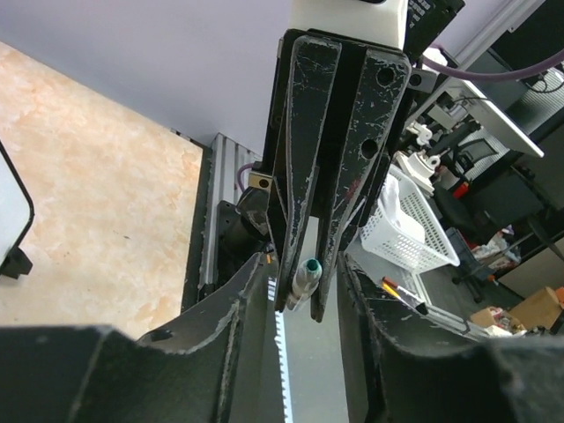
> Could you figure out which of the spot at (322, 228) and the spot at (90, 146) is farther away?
The spot at (90, 146)
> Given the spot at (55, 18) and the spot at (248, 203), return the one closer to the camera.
The spot at (248, 203)
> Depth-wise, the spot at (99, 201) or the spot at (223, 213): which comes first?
The spot at (99, 201)
